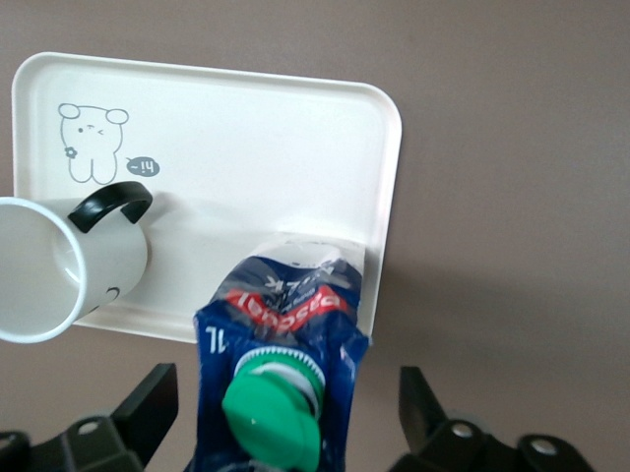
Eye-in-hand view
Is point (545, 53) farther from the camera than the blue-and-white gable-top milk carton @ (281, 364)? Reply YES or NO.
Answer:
YES
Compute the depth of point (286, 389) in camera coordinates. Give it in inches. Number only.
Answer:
4.3
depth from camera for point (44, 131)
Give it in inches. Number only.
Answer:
12.3
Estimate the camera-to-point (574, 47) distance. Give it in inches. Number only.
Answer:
10.8
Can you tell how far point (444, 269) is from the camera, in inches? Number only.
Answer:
12.1
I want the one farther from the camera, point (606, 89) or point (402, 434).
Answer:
point (402, 434)
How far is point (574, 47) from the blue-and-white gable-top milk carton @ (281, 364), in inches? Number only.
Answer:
12.2
